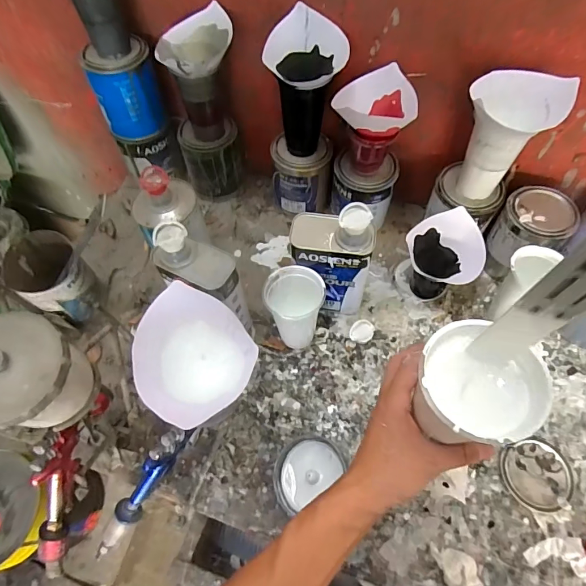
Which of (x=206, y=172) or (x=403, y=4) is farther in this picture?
(x=206, y=172)

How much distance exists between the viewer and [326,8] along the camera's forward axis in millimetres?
563

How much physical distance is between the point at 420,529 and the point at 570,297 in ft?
1.46

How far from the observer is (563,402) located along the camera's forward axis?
0.62m

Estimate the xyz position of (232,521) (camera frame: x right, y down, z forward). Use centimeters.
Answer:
(-8.3, 31.0, 56.4)

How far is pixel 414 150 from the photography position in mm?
699

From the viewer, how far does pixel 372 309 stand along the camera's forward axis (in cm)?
70.2

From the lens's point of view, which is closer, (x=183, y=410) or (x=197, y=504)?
(x=183, y=410)

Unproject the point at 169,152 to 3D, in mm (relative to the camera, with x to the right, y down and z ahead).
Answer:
(-239, -271, 802)

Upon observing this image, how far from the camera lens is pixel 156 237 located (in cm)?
53.3

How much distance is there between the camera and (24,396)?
0.35 meters

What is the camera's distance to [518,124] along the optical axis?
52.4cm

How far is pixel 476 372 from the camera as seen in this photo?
309 millimetres

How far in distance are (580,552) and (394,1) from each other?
0.74m

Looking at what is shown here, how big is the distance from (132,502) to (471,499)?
45.2cm

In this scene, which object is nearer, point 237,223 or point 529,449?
point 529,449

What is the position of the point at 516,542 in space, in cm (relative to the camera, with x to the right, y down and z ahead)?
(28.6, 32.0, 53.3)

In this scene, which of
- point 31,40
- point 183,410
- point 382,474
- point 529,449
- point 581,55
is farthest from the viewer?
point 31,40

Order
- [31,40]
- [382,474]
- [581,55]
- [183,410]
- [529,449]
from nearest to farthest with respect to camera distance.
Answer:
[382,474], [183,410], [581,55], [529,449], [31,40]

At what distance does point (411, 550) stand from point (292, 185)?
0.57 meters

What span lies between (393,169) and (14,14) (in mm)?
687

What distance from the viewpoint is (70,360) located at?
389 mm

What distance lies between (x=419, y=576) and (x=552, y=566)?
16.6 centimetres
